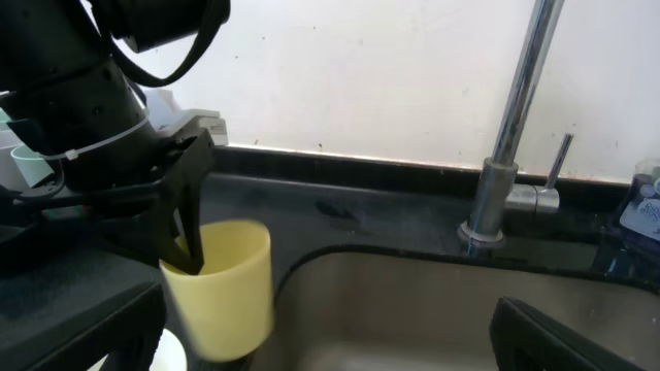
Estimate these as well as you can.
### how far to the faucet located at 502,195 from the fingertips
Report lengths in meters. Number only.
0.348

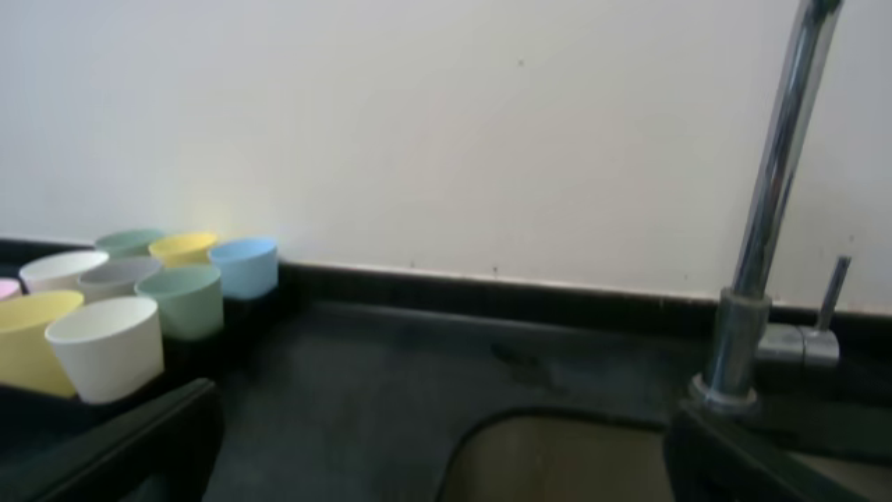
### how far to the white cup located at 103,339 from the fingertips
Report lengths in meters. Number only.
0.371

